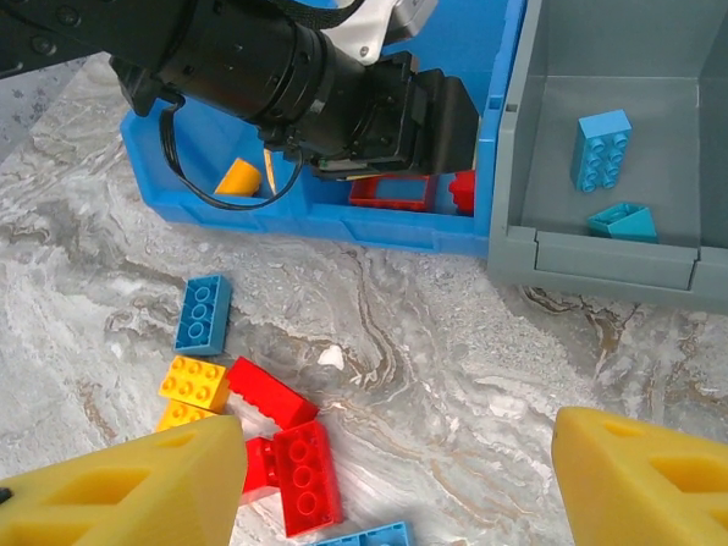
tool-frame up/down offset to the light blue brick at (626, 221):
down by 4.8 cm
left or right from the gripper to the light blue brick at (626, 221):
right
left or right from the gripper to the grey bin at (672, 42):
right
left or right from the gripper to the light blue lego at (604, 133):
right
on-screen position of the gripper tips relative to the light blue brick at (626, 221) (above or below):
below
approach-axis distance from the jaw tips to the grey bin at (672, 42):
36.1 cm
